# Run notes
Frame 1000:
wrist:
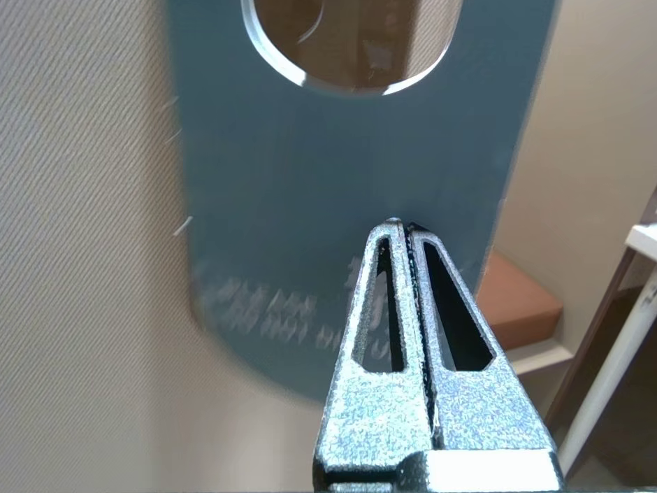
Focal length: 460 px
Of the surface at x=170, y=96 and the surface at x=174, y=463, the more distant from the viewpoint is the surface at x=174, y=463.
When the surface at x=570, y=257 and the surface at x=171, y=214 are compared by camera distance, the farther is the surface at x=570, y=257.
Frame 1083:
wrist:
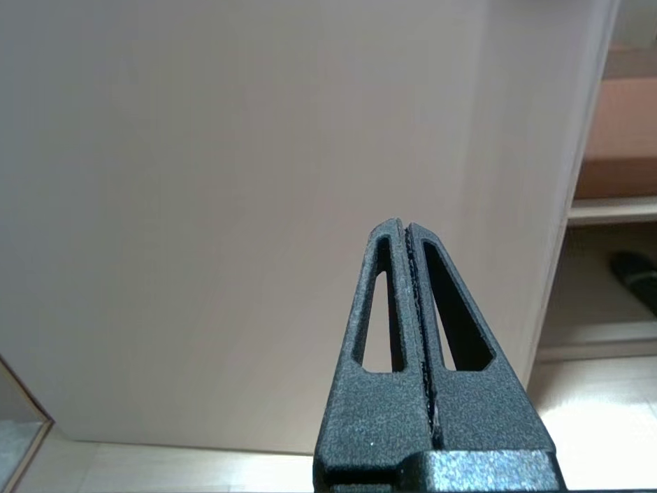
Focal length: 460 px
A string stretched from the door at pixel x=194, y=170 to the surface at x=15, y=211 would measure 25.7 cm.
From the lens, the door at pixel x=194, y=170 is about 55.0 cm away.
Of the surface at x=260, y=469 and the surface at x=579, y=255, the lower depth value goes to the surface at x=260, y=469.
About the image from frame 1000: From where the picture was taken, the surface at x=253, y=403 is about 22.5 cm away.
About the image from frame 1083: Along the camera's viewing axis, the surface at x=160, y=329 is 71.6 cm out.
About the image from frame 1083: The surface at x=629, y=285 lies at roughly 108.2 cm from the camera.
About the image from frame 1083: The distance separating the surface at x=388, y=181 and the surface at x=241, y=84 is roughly 19.4 cm.
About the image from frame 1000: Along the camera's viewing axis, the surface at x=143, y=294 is 18.0 cm out.
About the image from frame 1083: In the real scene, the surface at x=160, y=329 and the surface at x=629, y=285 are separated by 108.8 cm, point to point.
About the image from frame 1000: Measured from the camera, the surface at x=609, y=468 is 111.6 cm away.
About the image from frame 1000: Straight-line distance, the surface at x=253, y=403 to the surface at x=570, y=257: 80.1 cm.
